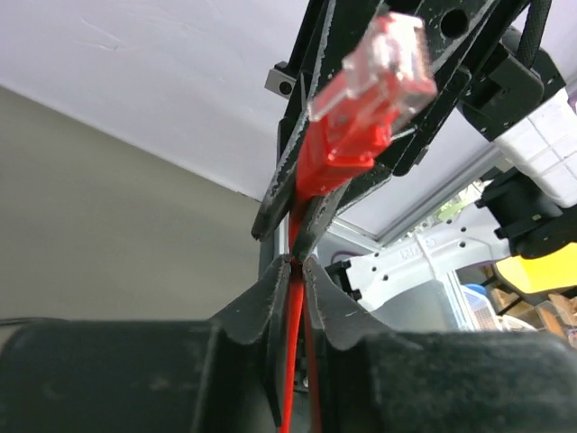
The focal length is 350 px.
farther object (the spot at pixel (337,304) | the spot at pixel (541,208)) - the spot at pixel (541,208)
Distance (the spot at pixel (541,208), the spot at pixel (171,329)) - 0.444m
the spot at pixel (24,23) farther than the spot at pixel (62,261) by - 0.097m
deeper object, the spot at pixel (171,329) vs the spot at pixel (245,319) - the spot at pixel (245,319)
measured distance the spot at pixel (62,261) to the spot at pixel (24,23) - 0.381m
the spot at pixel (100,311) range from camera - 0.421m
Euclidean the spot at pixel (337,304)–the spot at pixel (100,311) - 0.421m
